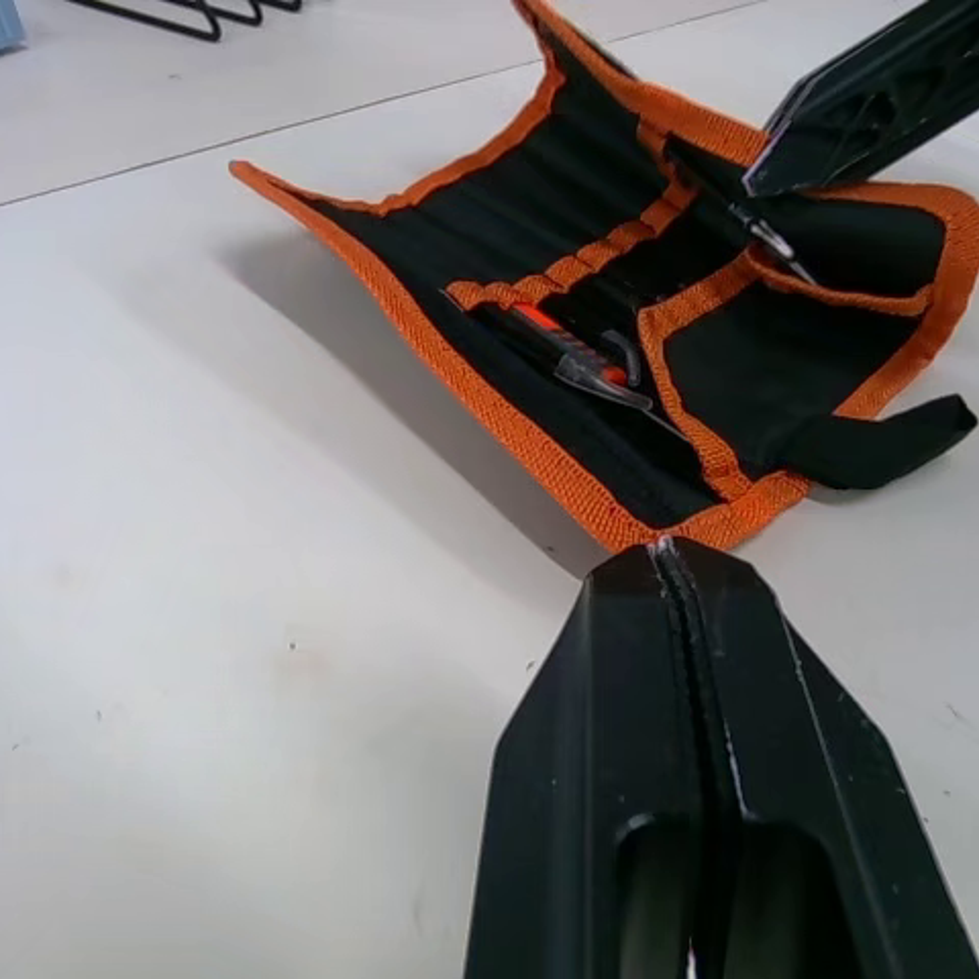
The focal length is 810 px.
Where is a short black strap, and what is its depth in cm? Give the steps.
Location: (843, 453)
Opposite edges: (875, 420), (886, 484)
Span in the image = √((886 - 875)² + (484 - 420)²) = 65 px
Actual span ≈ 1.6 cm
Depth = focal length · actual span / span in the image = 810 · 1.6 / 65 = 19.9 cm
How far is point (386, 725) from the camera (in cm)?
14.0
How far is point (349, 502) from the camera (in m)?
0.17
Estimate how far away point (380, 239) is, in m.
0.22
